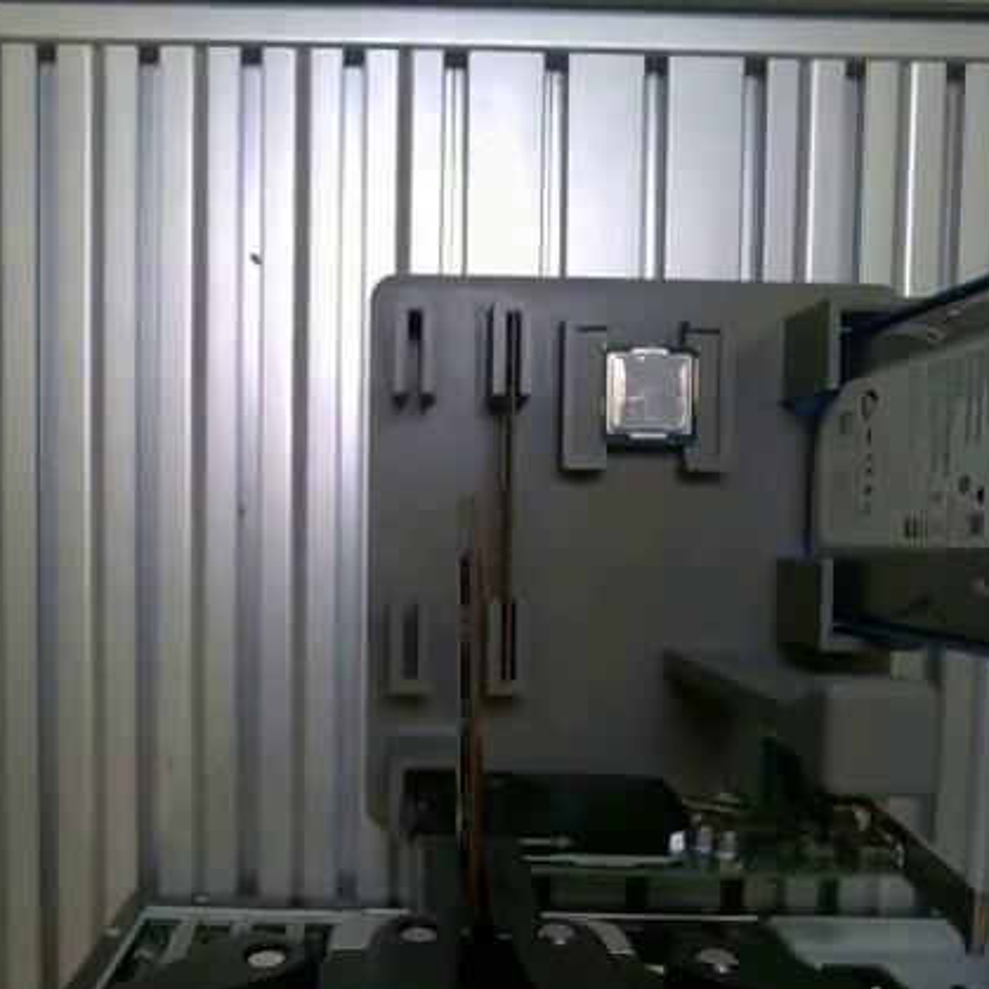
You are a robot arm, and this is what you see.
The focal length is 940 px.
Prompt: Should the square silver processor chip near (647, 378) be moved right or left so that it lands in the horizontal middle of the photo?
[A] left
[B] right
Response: A

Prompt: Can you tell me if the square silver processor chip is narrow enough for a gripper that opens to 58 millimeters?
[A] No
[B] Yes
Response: B

